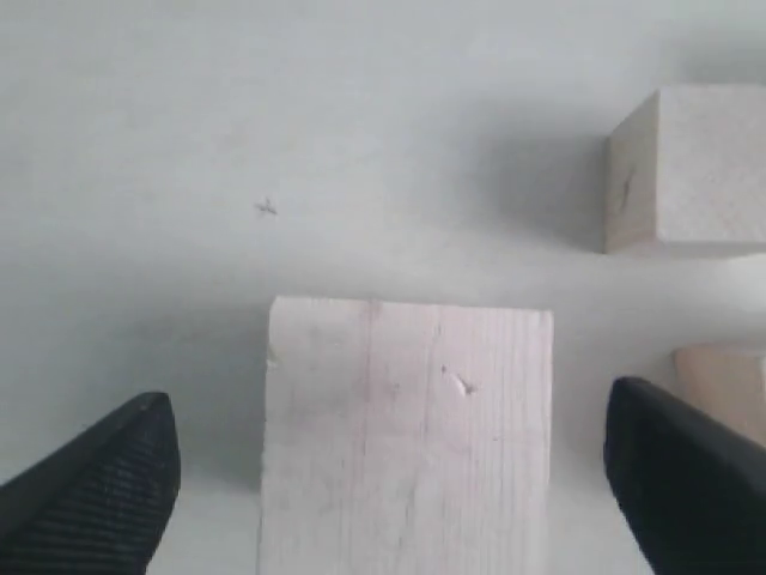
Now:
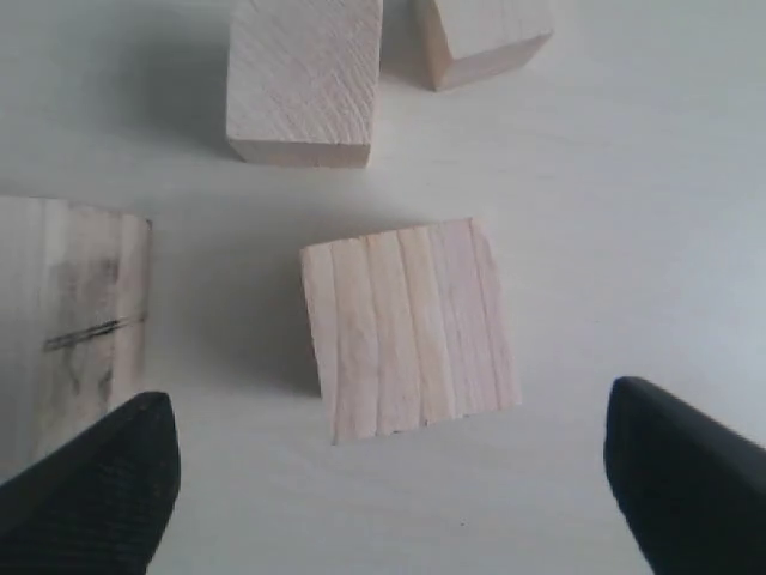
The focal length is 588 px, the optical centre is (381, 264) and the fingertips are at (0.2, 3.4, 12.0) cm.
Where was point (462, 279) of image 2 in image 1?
out of view
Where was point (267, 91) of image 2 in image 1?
[699, 191]
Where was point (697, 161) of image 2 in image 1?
out of view
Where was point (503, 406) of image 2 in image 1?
out of view
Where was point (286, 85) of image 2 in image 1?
[719, 184]
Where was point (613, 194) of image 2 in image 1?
out of view
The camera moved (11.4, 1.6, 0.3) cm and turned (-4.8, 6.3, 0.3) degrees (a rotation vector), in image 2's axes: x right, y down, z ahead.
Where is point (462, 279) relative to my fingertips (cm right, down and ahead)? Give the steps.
Match in image 1: out of view, so can't triangulate
Depth by eye ≈ 18.1 cm
Right of the camera = (x − centre x) × depth / focal length = (462 − 381) × 18.1 / 588 = 2.5 cm
Down from the camera = (y − centre y) × depth / focal length = (279 − 264) × 18.1 / 588 = 0.5 cm
Offset = (right, down, depth) − fingertips = (2.5, 0.5, 18.1) − (0.2, 3.4, 12.0) = (2.3, -2.9, 6.1) cm
Would the fingertips close on that exact spot? no
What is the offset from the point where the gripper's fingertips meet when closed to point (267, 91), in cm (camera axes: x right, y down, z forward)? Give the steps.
Match in image 1: (699, 191)
Lens distortion: small
With the camera's turn undone = (699, 191) rotated by (4.8, -6.3, -0.3) degrees = (623, 144)
Disparity in x = 623 − 267 = 356 px
Pixels from centre = 623 − 381 = 242 px
Depth = (focal length × move right − pixels from centre × move ahead) / disparity = (588 × 11.4 − 242 × 0.3) / 356 = (6703.2 − 72.6) / 356 = 6630.6 / 356 = 18.6 cm
Right of the camera = (x − centre x) × depth / focal length = (267 − 381) × 18.6 / 588 = -3.6 cm
Down from the camera = (y − centre y) × depth / focal length = (91 − 264) × 18.6 / 588 = -5.5 cm
Offset = (right, down, depth) − fingertips = (-3.6, -5.5, 18.6) − (0.2, 3.4, 12.0) = (-3.8, -8.9, 6.6) cm
Would the fingertips close on that exact spot? no
